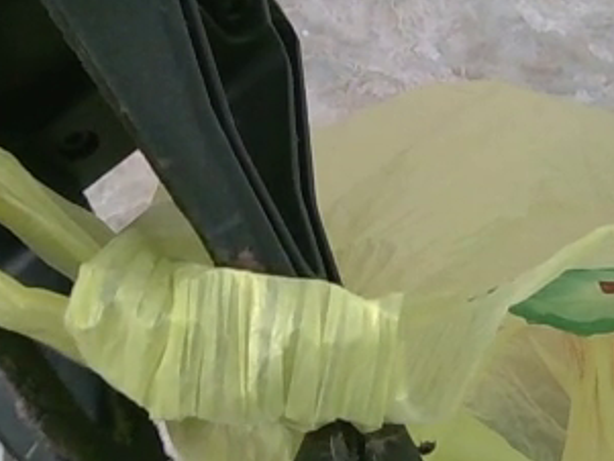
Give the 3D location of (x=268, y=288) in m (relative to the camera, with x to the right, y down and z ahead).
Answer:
(-0.004, 0.006, 0.088)

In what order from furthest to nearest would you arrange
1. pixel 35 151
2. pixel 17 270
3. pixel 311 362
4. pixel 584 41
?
pixel 584 41
pixel 35 151
pixel 17 270
pixel 311 362

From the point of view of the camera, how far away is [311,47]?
498mm

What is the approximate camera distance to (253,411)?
88mm

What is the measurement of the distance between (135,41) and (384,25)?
0.414 meters

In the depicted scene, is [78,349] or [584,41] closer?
[78,349]

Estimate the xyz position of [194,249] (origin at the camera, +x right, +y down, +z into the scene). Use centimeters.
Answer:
(-1.3, 0.2, 9.6)

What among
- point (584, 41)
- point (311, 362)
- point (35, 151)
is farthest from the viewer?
point (584, 41)

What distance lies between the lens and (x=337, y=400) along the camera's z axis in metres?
0.087

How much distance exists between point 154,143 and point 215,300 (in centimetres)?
2.0

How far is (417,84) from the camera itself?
44.6 centimetres

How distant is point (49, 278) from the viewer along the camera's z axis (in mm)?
112

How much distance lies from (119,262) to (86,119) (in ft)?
0.188

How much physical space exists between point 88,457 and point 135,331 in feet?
0.059

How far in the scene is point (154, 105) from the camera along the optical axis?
9.1 centimetres

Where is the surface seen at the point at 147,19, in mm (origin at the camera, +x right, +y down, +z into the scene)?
(-18, -24, 91)

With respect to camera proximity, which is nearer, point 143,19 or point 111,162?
point 143,19

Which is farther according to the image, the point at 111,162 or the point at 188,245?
the point at 111,162

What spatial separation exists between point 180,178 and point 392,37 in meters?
0.406

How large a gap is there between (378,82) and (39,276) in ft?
1.204

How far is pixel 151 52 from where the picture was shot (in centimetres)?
9.0

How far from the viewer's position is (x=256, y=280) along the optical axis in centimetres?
8.8

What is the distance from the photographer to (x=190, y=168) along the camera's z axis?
91 mm
